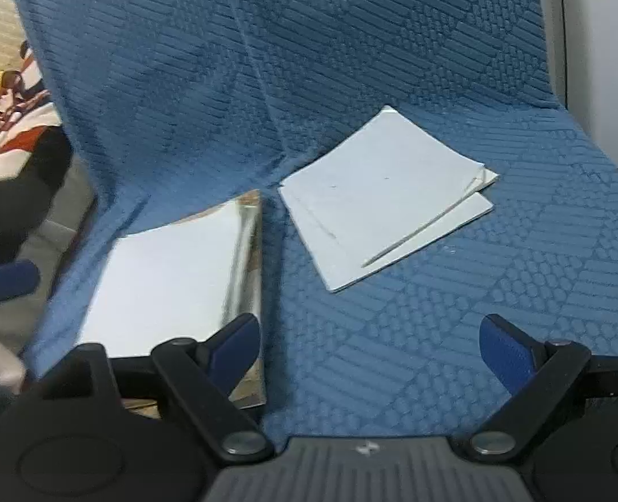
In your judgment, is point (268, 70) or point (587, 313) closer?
point (587, 313)

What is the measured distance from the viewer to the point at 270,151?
590mm

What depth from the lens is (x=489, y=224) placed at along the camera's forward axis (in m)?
0.388

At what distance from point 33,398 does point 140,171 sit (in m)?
0.653

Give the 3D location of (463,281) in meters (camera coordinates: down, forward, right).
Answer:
(0.027, 0.356, 0.132)

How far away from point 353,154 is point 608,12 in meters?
0.377

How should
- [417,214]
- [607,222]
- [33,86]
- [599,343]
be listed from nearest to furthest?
[599,343] → [607,222] → [417,214] → [33,86]

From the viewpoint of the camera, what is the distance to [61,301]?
54.6 cm

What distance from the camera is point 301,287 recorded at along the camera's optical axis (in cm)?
41.9

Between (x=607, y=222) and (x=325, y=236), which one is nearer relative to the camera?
(x=607, y=222)

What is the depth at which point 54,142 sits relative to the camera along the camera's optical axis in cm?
64.6

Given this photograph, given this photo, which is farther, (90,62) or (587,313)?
(90,62)

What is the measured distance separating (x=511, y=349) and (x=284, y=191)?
0.450 metres

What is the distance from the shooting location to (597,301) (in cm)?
28.8

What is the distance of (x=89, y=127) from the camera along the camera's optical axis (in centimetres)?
62.0

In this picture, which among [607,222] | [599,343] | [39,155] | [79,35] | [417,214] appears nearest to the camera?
[599,343]

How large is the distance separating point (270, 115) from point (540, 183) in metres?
0.333

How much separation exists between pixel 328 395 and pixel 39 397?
0.917 feet

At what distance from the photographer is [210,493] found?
5.0 centimetres

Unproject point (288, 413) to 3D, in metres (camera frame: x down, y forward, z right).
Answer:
(0.128, 0.327, -0.019)

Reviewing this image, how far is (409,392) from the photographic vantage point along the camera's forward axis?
304 millimetres

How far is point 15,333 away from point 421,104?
63.5cm

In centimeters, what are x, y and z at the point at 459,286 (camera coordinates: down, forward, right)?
(3.1, 35.4, 12.8)
